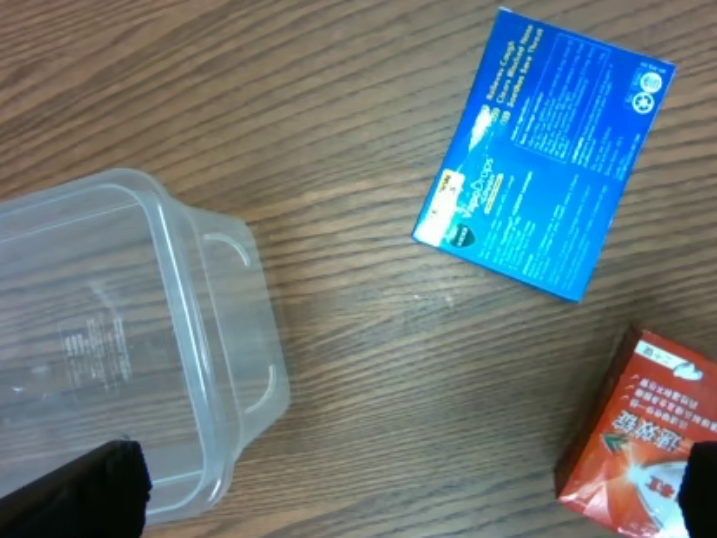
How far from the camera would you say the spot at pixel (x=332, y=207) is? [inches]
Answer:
11.9 in
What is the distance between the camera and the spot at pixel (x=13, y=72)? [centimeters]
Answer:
35.2 cm
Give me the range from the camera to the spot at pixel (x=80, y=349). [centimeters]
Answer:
34.2 cm
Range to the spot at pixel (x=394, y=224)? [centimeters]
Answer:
29.3 cm
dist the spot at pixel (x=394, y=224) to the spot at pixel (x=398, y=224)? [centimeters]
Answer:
0.2 cm
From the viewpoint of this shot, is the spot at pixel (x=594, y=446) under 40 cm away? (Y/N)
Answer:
Y
